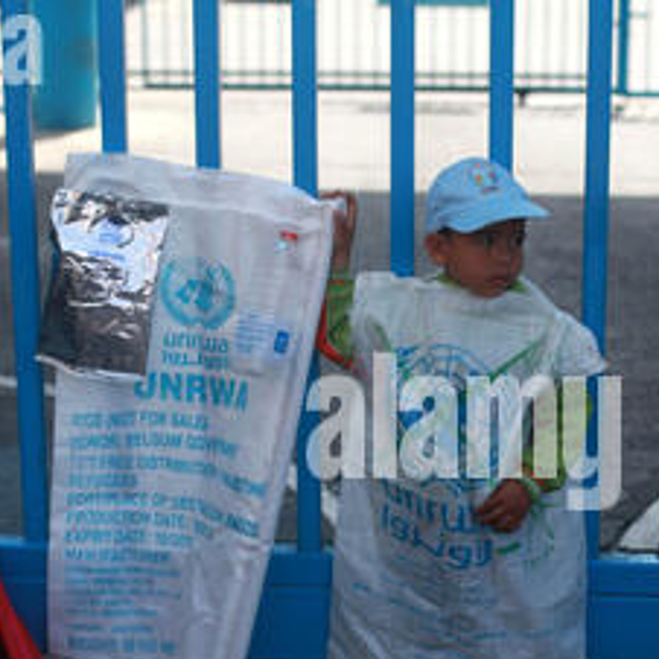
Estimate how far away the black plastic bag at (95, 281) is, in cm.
341.6
